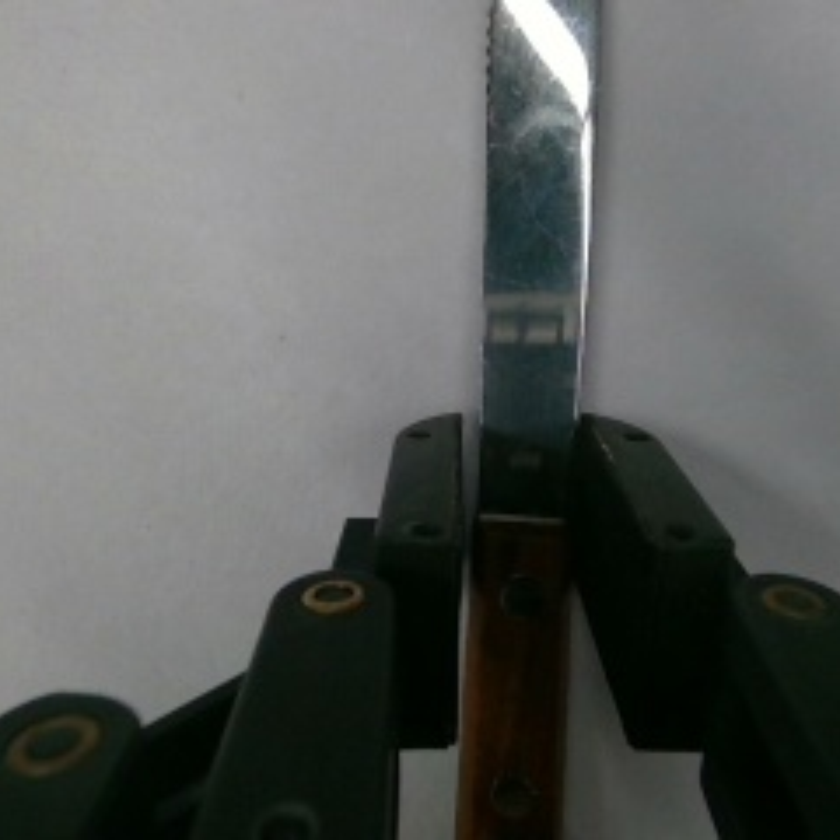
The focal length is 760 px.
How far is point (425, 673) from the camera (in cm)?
7.3
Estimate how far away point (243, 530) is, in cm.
10.9
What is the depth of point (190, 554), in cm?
10.9
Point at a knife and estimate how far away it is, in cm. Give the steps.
Pixel: (533, 708)
Endpoints: (480, 417), (575, 421)
Apparent size = √((575 − 480)² + (421 − 417)²) = 95 px
Actual size ≈ 1.1 cm
Depth = focal length × actual size ÷ apparent size = 760 × 1.1 ÷ 95 = 8.8 cm
